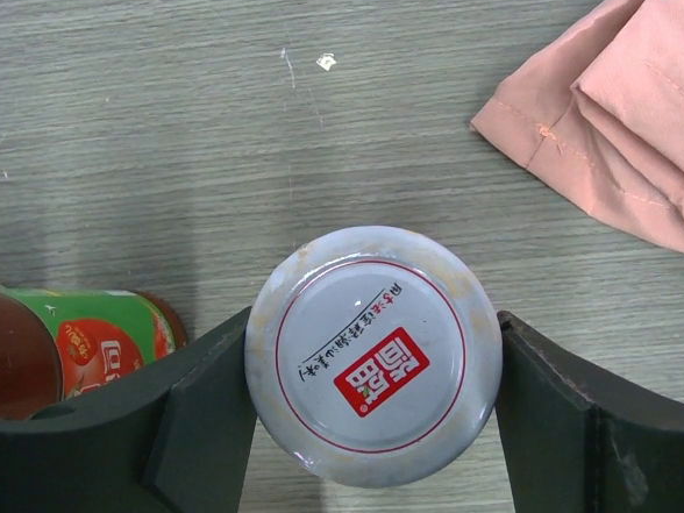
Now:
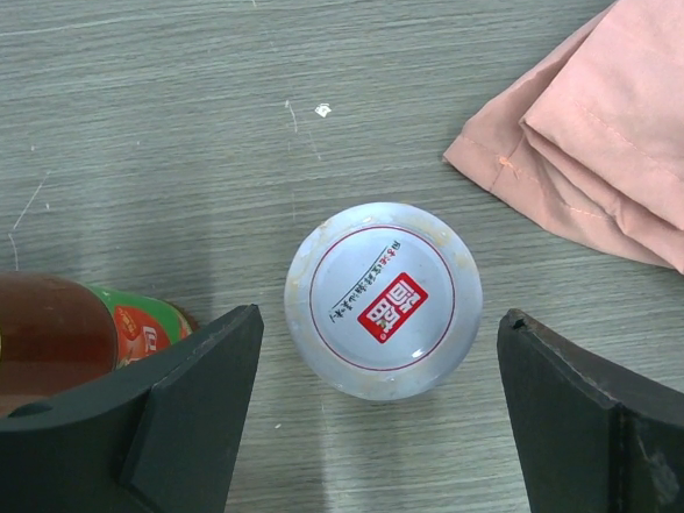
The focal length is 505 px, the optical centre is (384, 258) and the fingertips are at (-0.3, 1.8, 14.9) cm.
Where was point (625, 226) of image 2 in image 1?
out of view
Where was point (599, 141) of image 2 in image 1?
[673, 114]
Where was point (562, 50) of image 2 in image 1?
out of view
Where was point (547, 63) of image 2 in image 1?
[610, 6]
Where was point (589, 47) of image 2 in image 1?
out of view
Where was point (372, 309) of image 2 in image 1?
[355, 371]
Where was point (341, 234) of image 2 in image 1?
[324, 265]
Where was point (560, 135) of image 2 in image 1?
[622, 105]
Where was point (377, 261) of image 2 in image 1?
[368, 307]
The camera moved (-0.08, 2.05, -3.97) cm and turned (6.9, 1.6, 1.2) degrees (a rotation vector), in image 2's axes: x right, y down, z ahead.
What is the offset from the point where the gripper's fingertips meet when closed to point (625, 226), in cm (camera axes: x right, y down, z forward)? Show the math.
Same point in image 1: out of view, so can't triangulate
Estimated depth ≈ 23.2 cm
Right of the camera = (x - centre x) · depth / focal length = (625 - 384) · 23.2 / 505 = 11.1 cm
Down from the camera = (y - centre y) · depth / focal length = (226 - 258) · 23.2 / 505 = -1.5 cm
From the fingertips = (right, down, depth) - fingertips = (11.1, -1.5, 23.2) - (-0.3, 1.8, 14.9) = (11.4, -3.3, 8.3) cm
Is that point where the fingertips would close? no
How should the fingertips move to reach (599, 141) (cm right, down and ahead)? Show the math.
Same point in image 1: (673, 114)
Lens distortion: small
With the camera's turn undone = (673, 114) rotated by (-6.9, -1.6, -1.2) degrees = (645, 174)
Shift in x = 645 - 599 = 46 px
Pixels from centre = 645 - 384 = 261 px
Depth = (focal length · move right - pixels from centre · move ahead) / shift = (505 · (-0.08) - 261 · (-3.97)) / 46 = (-40.4 - (-1036.17)) / 46 = 995.77 / 46 = 21.6 cm
Right of the camera = (x - centre x) · depth / focal length = (599 - 384) · 21.6 / 505 = 9.2 cm
Down from the camera = (y - centre y) · depth / focal length = (141 - 258) · 21.6 / 505 = -5.0 cm
From the fingertips = (right, down, depth) - fingertips = (9.2, -5.0, 21.6) - (-0.3, 1.8, 14.9) = (9.5, -6.8, 6.7) cm
Is that point where the fingertips would close? no
